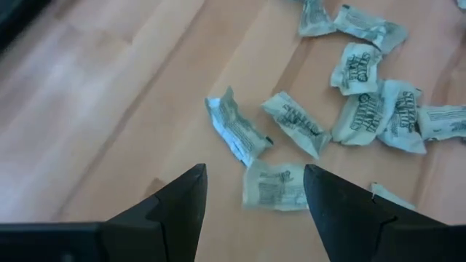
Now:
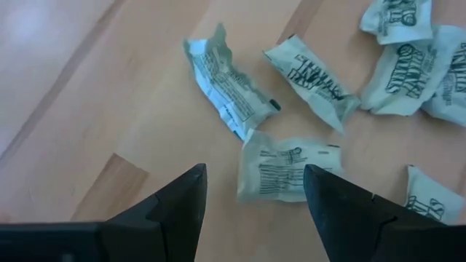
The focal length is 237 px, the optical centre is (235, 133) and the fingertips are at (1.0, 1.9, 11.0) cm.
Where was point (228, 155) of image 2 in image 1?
[236, 177]
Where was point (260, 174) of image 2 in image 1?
[260, 190]
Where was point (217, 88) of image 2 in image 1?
[228, 130]
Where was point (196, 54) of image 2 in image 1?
[213, 107]
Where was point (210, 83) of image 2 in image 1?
[222, 126]
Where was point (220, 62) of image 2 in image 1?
[229, 112]
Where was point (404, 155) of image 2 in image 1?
[369, 175]
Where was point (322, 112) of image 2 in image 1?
[304, 144]
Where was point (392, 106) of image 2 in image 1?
[356, 139]
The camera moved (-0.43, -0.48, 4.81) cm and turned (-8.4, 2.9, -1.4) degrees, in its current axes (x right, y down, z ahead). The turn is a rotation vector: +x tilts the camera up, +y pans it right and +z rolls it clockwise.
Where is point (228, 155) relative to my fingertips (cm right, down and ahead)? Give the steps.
Same point in image 1: (236, 177)
Lens distortion: small
Without the rotation = (236, 177) rotated by (8.4, -2.9, 1.4) degrees = (223, 142)
Disparity in y = 142 - 155 = -13 px
Pixels from centre = 142 - 133 = 9 px
Depth = (focal length * move down - pixels from centre * move ahead) / disparity = (237 * (-0.48) - 9 * 4.81) / (-13) = (-113.76 - 43.29) / (-13) = -157.05 / (-13) = 12.1 cm
Right of the camera = (x - centre x) * depth / focal length = (228 - 235) * 12.1 / 237 = -0.4 cm
Down from the camera = (y - centre y) * depth / focal length = (155 - 133) * 12.1 / 237 = 1.1 cm
From the fingertips = (right, down, depth) - fingertips = (-0.4, 1.1, 12.1) - (1.0, 1.9, 11.0) = (-1.4, -0.8, 1.1) cm
Is that point where the fingertips would close? maybe
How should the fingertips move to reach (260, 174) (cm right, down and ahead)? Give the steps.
Same point in image 1: (260, 190)
Lens distortion: small
Without the rotation = (260, 190) rotated by (8.4, -2.9, 1.4) degrees = (247, 155)
Disparity in y = 155 - 174 = -19 px
Pixels from centre = 155 - 133 = 22 px
Depth = (focal length * move down - pixels from centre * move ahead) / disparity = (237 * (-0.48) - 22 * 4.81) / (-19) = (-113.76 - 105.82) / (-19) = -219.58 / (-19) = 11.6 cm
Right of the camera = (x - centre x) * depth / focal length = (260 - 235) * 11.6 / 237 = 1.2 cm
Down from the camera = (y - centre y) * depth / focal length = (174 - 133) * 11.6 / 237 = 2.0 cm
From the fingertips = (right, down, depth) - fingertips = (1.2, 2.0, 11.6) - (1.0, 1.9, 11.0) = (0.2, 0.1, 0.6) cm
Is that point where the fingertips would close? maybe
